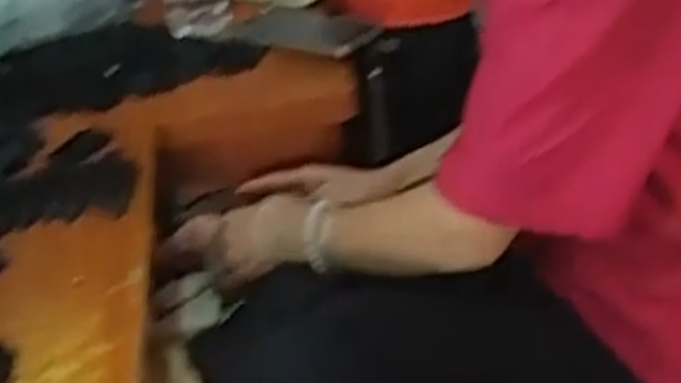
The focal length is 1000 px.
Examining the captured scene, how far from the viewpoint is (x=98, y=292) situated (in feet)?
2.484

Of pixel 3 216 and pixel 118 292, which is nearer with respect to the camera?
pixel 118 292

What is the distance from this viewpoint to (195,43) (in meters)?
1.136

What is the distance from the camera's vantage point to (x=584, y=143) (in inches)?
25.33

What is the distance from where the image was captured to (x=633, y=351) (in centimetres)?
73.9

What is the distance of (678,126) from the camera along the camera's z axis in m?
0.647

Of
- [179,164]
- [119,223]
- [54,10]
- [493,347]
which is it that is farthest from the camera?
[54,10]

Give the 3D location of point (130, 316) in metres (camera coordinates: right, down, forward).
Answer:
(-0.149, 0.089, 0.726)

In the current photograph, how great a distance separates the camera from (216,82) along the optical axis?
3.301ft

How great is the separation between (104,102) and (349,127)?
244 millimetres

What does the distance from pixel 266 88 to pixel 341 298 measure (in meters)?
0.379

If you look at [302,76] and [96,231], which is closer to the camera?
[96,231]

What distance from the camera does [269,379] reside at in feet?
2.094

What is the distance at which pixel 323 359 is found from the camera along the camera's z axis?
64.3 cm

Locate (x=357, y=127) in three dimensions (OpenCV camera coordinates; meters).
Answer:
(0.017, -0.065, 1.012)

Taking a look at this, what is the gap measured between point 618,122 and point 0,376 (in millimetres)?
432

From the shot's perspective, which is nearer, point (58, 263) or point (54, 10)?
point (58, 263)

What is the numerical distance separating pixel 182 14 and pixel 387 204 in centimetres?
51.5

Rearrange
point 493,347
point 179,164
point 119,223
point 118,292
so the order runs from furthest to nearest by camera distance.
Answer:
1. point 179,164
2. point 119,223
3. point 118,292
4. point 493,347

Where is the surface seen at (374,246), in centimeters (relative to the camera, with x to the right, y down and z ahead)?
(2.6, 4.2, 76.6)

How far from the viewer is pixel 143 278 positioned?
2.491 ft

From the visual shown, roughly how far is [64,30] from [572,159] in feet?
2.268

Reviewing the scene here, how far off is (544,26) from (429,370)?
238mm
